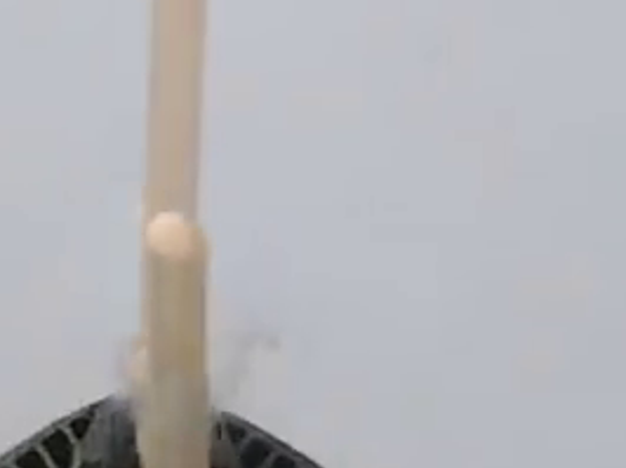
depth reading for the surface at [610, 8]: 0.363 m
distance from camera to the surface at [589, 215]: 0.379 m
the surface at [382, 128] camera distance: 0.395 m
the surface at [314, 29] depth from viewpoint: 0.396 m
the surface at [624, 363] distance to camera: 0.386 m
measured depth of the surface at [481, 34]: 0.378 m
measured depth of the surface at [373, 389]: 0.419 m
